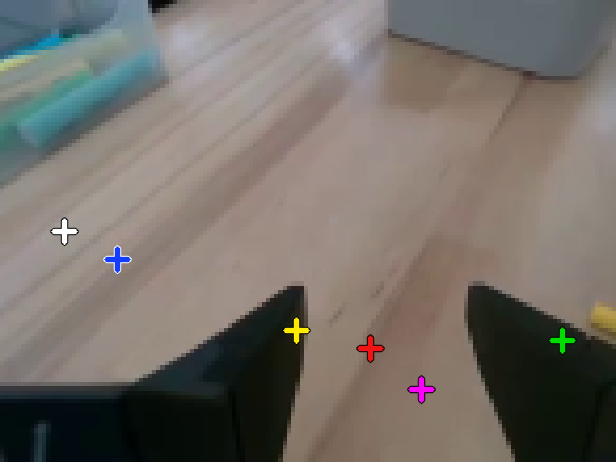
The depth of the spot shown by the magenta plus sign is 16.4 centimeters.
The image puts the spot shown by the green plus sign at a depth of 6.7 centimeters.
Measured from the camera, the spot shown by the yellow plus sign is 9.5 centimeters away.
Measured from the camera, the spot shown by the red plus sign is 17.9 centimeters away.
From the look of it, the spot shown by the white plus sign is 25.1 centimeters from the camera.
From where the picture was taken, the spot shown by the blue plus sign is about 23.2 centimeters away.
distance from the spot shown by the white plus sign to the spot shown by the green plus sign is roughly 26.0 centimeters
